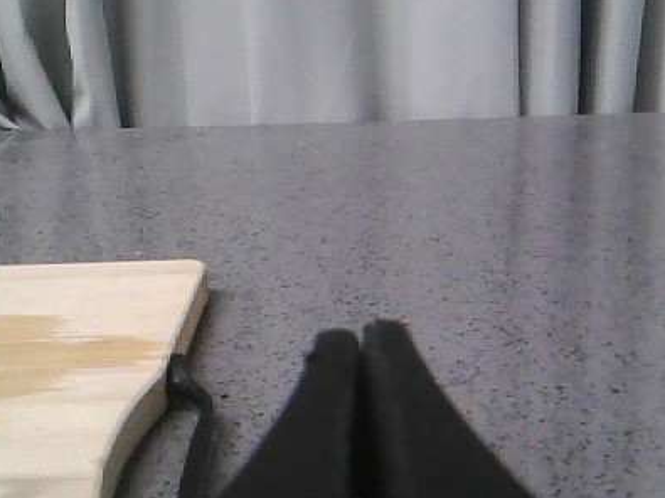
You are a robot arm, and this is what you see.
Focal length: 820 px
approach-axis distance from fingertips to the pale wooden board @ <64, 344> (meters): 0.179
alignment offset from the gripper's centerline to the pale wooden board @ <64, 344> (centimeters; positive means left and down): [+11.4, +10.8]
